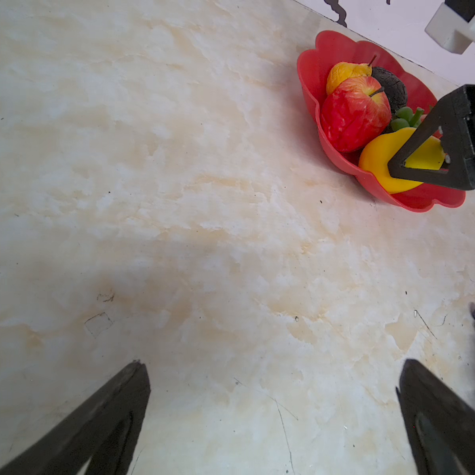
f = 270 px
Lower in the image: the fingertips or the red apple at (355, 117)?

The fingertips are lower in the image.

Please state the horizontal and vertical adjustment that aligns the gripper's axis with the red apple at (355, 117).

Jog 0.089 m right and 0.059 m up.

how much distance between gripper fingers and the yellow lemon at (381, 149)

Estimated at 0.243 m.

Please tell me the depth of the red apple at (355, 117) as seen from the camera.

Depth: 0.279 m.

